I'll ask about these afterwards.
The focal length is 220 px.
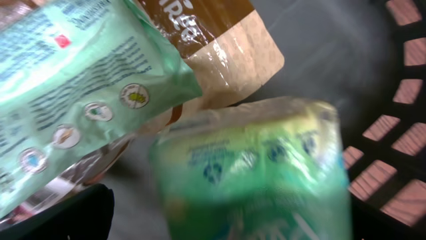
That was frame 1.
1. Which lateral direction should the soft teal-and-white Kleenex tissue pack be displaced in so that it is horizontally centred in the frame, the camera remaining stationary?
right
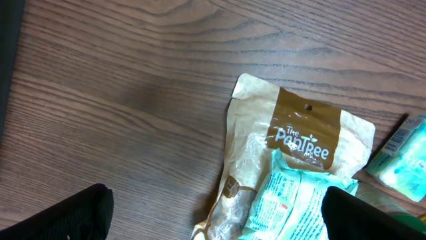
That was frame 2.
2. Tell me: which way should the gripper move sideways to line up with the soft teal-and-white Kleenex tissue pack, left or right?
right
